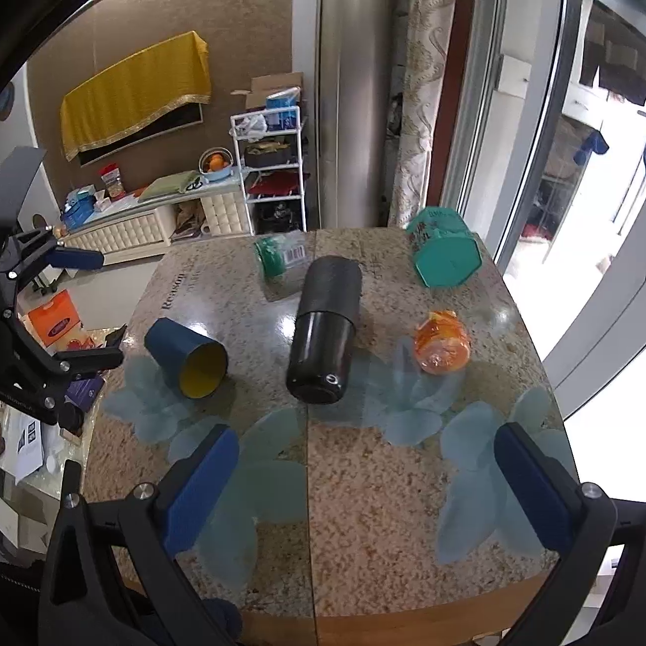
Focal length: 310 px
> which one's actually smaller, the green box seen at (443, 249) or the orange packet seen at (441, 342)?
orange packet
> where is the cup seen at (186, 357) relative to the green box seen at (443, 249) in camera left/right, up/down, forward/back terms? Use metres.
0.301 to the left, 0.146 down, 0.125 back
> in the frame, does the black flask seen at (324, 331) sit left or right of the green box seen at (443, 249)?
left
> If you use the green box seen at (443, 249) as a reference, is the green label seen at (276, 257) on the left or the right in the photo?
left
> Is the black flask seen at (324, 331) narrower than a width of 0.1 m? Return a boolean.
True
> Which side is the orange packet seen at (441, 342) on compared to the green label seen at (276, 257) in the image, right or left?
right
> In the photo, compared with the cup seen at (186, 357), is the green label seen at (276, 257) down or up?
up
> To reach where the cup seen at (186, 357) sits, must the green label seen at (276, 257) move closer to the camera or farther from the camera?
closer
